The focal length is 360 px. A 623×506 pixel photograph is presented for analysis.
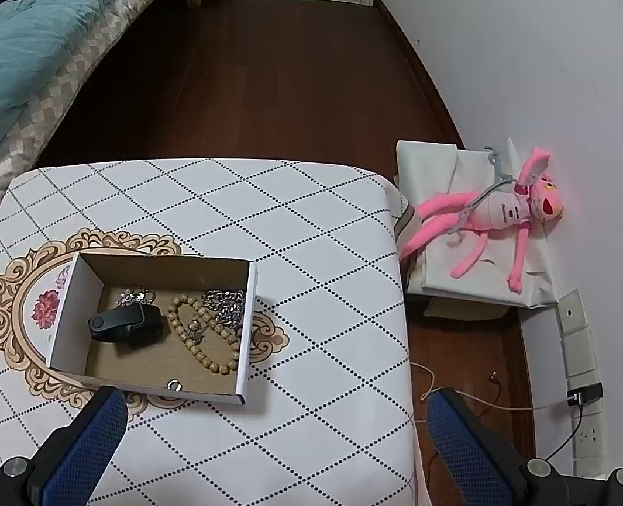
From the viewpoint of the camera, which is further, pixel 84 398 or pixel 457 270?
pixel 457 270

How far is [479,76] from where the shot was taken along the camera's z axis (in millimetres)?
957

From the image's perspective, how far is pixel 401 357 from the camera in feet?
1.177

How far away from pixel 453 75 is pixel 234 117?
79.8cm

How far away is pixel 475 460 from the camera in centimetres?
7.4

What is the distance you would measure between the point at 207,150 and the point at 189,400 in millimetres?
919

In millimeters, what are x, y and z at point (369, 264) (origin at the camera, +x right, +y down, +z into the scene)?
(67, 13, 411)

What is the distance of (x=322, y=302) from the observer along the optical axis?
381 mm

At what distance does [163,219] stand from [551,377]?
0.833 m

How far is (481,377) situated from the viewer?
80.1 centimetres

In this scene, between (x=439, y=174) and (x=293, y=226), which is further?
(x=439, y=174)

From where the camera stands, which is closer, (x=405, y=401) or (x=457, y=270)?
(x=405, y=401)

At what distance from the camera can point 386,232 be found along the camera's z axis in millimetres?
437

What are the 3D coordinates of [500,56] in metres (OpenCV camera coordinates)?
(0.553, -0.573, 0.825)

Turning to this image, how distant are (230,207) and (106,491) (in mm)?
351

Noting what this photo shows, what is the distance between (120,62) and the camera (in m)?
1.313

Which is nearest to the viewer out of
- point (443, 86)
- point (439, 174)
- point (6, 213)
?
point (6, 213)

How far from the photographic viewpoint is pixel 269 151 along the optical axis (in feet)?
3.607

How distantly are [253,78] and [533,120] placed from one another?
3.354 ft

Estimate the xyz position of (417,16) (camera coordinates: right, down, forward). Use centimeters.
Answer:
(51.0, -109.0, 134.6)

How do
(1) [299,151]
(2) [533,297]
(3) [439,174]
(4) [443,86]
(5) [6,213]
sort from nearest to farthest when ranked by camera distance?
(5) [6,213]
(2) [533,297]
(3) [439,174]
(1) [299,151]
(4) [443,86]

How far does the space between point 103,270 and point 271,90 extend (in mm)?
1132

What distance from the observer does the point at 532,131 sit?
2.433 ft
